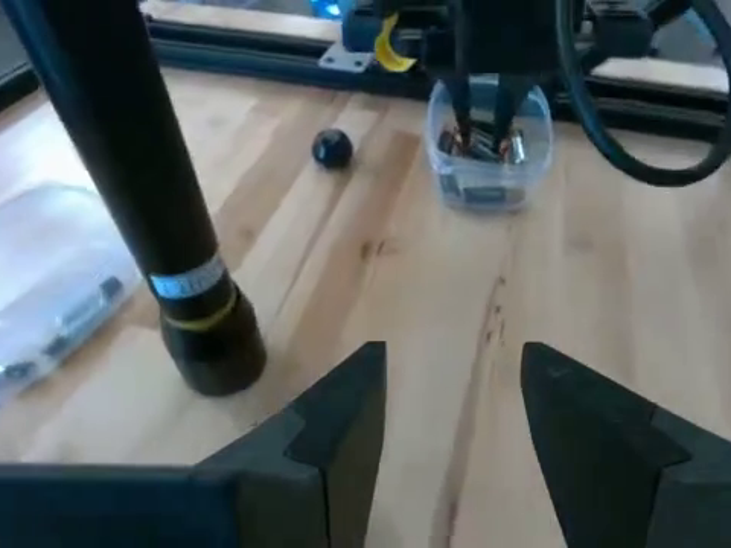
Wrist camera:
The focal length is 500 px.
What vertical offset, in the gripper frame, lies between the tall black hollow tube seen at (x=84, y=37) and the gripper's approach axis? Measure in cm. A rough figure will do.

Up: 7 cm.

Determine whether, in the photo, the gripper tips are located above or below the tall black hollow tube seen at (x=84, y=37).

Below.

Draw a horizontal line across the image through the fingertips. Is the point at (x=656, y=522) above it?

No.

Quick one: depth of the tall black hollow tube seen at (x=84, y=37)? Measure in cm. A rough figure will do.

14 cm.

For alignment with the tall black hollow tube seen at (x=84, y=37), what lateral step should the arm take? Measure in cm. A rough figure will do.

Left: 10 cm.

